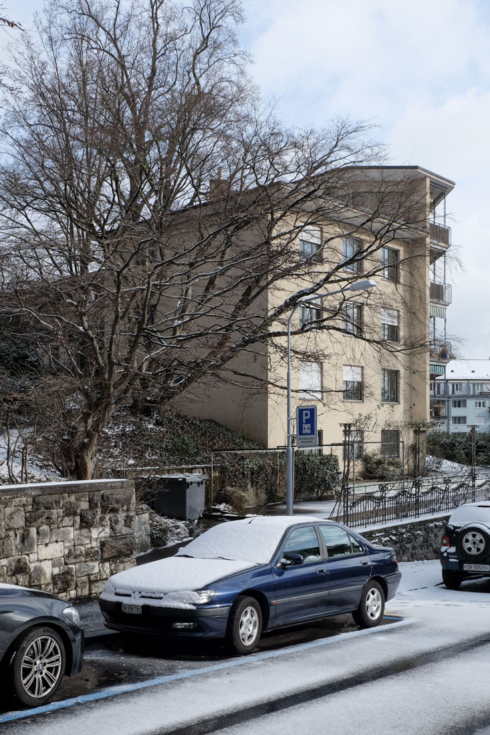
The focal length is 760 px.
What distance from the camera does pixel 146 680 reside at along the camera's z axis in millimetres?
7141

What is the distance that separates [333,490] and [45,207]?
14599 millimetres

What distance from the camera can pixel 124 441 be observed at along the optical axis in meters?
24.1

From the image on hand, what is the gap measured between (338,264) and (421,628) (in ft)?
48.6

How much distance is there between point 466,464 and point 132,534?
29.7 m

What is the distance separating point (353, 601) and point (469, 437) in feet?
112

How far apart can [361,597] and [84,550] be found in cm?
417

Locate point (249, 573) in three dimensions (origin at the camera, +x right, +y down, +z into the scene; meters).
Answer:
(0.05, 2.33, 8.59)

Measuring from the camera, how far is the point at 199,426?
28.4 m

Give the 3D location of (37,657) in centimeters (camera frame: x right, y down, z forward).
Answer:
(-174, 243, 637)

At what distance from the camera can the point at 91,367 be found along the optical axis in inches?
669

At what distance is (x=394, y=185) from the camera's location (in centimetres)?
2339

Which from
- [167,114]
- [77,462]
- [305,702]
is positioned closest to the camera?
[305,702]

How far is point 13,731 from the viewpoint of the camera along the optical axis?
5.62 meters

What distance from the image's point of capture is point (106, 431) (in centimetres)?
2433

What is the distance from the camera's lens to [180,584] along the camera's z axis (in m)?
8.25

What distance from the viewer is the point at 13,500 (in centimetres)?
1026

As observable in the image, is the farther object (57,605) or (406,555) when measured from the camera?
(406,555)

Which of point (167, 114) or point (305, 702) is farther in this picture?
point (167, 114)

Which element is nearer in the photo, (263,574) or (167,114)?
(263,574)

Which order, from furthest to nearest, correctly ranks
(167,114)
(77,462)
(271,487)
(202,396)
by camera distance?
(202,396), (271,487), (167,114), (77,462)

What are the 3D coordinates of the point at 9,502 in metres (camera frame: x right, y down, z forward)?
(-3.16, 1.82, 10.21)

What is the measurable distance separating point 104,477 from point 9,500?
768 cm
